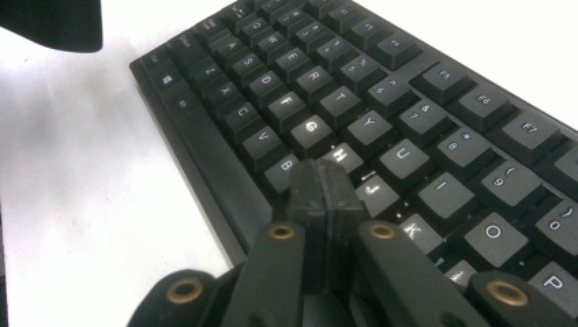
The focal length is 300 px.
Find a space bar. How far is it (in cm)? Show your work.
Position in the image: (237, 195)
Edge pixels: (208, 188), (243, 168)
Size in the image = √((243 - 208)² + (188 - 168)²) = 40 px
Actual size ≈ 1.6 cm
Distance = focal length · actual size / size in the image = 300 · 1.6 / 40 = 12.0 cm
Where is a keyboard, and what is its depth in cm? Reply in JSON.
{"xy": [292, 82], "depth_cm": 14.5}
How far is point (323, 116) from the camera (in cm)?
13.1
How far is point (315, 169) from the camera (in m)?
0.091
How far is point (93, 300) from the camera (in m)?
0.124
